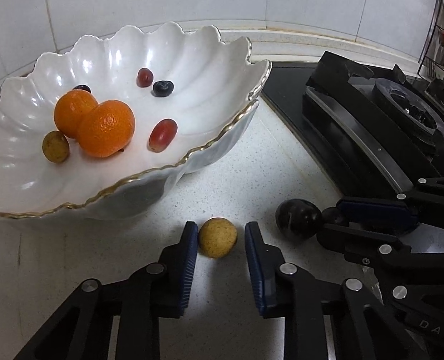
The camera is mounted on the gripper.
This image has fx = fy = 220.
est. distance the white scalloped bowl at (x=209, y=47) to the small yellow-brown fruit at (x=56, y=146) (cm)	18
direct distance the surface at (x=357, y=90)–the small yellow fruit at (x=217, y=237) (cm)	19
more distant: the small yellow fruit at (x=217, y=237) or the small yellow-brown fruit at (x=56, y=146)	small yellow-brown fruit
3D dist the surface at (x=273, y=164) to the surface at (x=135, y=78) (cm)	19
Euclidean distance the surface at (x=211, y=220) to the surface at (x=328, y=52) (cm)	22
camera-to-white scalloped bowl at (x=209, y=47) distance (cm)	21
the surface at (x=135, y=78) depth estimate (cm)	23
